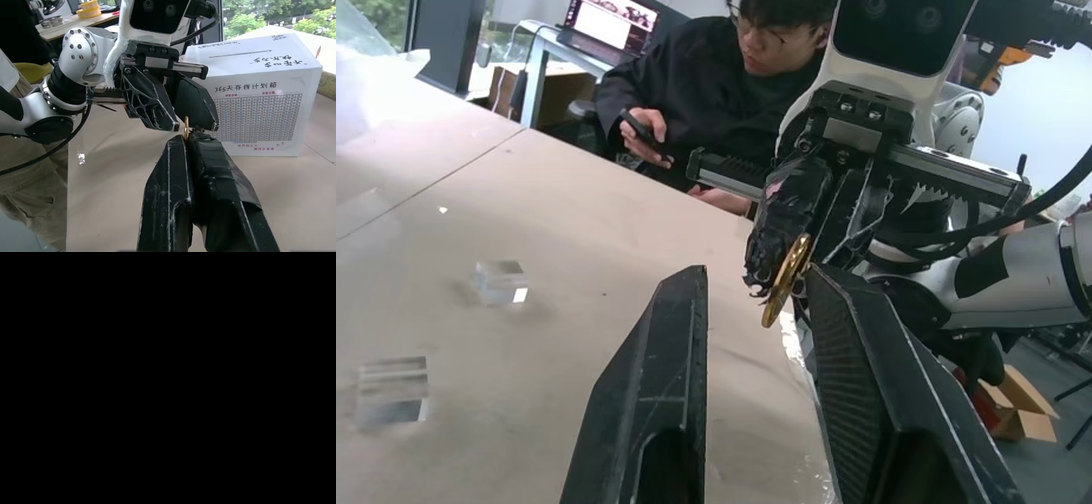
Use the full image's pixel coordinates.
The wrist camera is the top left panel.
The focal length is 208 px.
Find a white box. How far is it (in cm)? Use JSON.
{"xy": [263, 100], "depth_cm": 24.9}
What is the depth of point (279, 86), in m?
0.237
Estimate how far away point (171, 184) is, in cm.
6.0
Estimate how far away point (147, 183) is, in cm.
6.7
